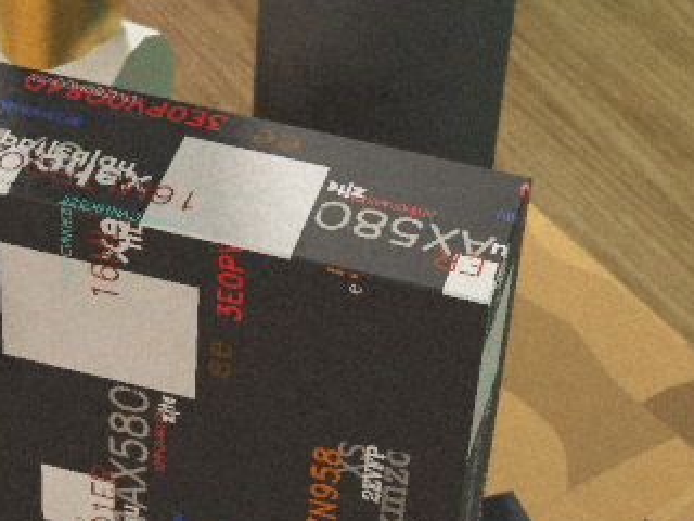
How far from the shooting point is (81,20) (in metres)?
0.868

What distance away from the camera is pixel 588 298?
3.486ft

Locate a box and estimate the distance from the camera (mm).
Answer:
[168, 448], 666 mm

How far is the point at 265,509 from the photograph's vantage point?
67.1cm

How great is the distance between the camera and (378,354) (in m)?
0.623

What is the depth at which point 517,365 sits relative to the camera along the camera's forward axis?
1.026 meters
